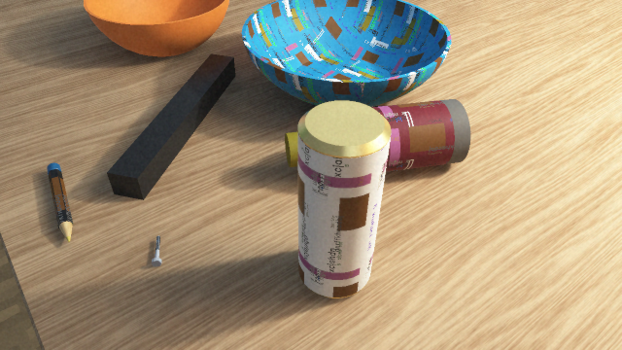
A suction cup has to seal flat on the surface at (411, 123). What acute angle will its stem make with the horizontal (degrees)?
about 59°
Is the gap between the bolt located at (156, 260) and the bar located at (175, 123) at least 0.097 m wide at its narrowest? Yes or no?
no
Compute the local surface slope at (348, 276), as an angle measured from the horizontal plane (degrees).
about 90°
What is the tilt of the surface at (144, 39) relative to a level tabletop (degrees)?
about 66°
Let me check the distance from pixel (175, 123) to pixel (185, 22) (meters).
about 0.151 m
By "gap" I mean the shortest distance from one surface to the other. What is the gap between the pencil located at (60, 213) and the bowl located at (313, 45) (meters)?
about 0.204 m
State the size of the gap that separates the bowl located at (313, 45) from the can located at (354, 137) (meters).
about 0.133 m
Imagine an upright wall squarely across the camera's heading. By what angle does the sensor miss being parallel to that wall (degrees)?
about 41°
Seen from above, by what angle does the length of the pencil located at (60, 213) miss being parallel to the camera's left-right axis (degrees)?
about 62°
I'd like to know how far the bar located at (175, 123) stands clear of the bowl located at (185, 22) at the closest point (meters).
about 0.030 m
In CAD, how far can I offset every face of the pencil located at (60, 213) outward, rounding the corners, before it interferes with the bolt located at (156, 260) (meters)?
about 0.065 m
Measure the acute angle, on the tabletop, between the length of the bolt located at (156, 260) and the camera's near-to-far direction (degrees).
about 11°
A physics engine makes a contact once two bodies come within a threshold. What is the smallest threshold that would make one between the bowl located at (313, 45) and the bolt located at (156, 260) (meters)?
about 0.184 m
